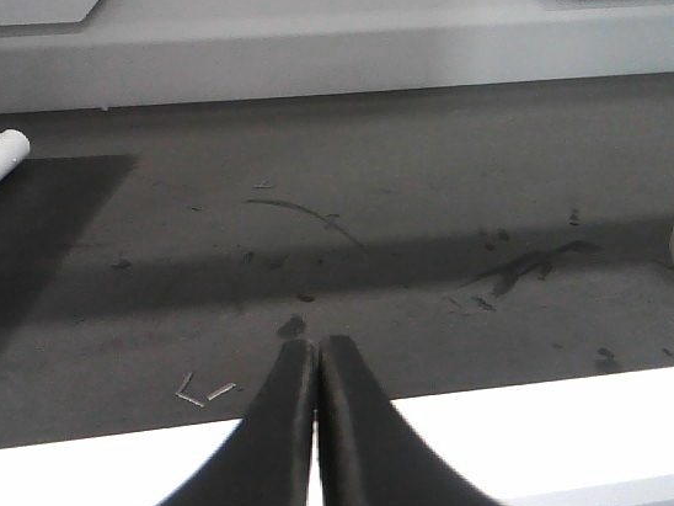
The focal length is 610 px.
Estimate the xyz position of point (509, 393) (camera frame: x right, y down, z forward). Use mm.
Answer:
(91, 73, 328)

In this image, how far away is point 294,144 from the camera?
30.00 inches

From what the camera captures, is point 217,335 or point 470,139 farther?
point 470,139

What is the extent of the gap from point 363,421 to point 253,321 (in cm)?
34.4

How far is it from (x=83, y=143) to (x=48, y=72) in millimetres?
205

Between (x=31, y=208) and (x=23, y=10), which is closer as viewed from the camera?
(x=31, y=208)

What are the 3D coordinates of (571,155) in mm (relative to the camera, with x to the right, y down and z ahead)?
(268, -112, 707)

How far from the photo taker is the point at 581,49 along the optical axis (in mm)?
1020

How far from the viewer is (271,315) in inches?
16.90

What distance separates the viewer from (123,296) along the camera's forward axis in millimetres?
454

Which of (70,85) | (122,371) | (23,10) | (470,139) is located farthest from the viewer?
(70,85)

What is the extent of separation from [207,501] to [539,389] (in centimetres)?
29.4

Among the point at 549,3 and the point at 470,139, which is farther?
the point at 549,3

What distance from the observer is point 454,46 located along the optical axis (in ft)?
3.215

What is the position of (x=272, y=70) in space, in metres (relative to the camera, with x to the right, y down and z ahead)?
(-0.102, -0.289, 0.950)

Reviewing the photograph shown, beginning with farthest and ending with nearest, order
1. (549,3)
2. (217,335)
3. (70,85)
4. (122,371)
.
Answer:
(549,3)
(70,85)
(217,335)
(122,371)

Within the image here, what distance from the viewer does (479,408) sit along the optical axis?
0.320m

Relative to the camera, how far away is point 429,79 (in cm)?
100.0

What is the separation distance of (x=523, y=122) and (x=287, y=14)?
0.387m

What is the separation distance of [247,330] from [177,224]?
187mm

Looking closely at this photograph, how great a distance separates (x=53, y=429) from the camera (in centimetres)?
33.8

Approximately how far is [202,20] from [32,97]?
0.937 feet

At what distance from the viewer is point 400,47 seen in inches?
38.06
